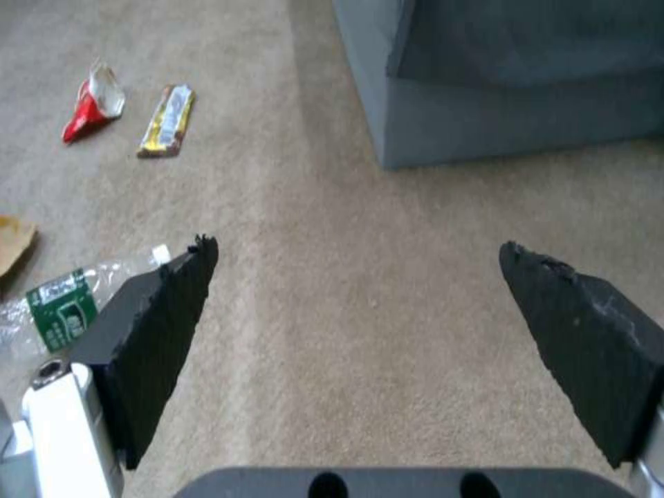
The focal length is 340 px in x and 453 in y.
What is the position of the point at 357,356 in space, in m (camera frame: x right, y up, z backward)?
(0.029, -0.094, -0.391)

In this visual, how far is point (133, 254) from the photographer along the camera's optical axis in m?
0.487

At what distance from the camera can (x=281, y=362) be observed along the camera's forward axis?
39.0cm

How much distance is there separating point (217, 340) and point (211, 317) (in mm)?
28

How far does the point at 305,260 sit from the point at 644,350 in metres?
0.411

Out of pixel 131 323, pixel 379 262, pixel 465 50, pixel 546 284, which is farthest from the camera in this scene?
pixel 379 262

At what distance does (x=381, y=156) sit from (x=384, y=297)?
0.663ft

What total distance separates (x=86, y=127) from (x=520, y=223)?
0.811 meters

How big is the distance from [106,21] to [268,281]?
37.54 inches

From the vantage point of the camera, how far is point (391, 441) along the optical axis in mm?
340

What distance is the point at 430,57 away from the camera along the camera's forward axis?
0.398m

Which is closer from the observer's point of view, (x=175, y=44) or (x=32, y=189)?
(x=32, y=189)

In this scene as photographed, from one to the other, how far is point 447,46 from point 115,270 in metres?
0.453

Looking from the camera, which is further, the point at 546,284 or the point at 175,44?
the point at 175,44

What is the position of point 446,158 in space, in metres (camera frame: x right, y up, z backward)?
(0.189, 0.113, -0.560)

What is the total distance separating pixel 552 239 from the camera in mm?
474

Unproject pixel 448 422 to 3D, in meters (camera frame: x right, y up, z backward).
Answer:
(0.120, -0.135, -0.348)

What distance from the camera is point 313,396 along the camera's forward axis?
367mm

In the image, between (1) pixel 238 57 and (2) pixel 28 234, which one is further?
(1) pixel 238 57

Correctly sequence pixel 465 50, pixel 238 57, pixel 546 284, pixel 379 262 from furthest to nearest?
pixel 238 57
pixel 379 262
pixel 465 50
pixel 546 284

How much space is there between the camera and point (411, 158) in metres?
0.553

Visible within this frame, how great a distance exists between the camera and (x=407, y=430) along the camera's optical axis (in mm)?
345

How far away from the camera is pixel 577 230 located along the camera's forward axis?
0.482 metres
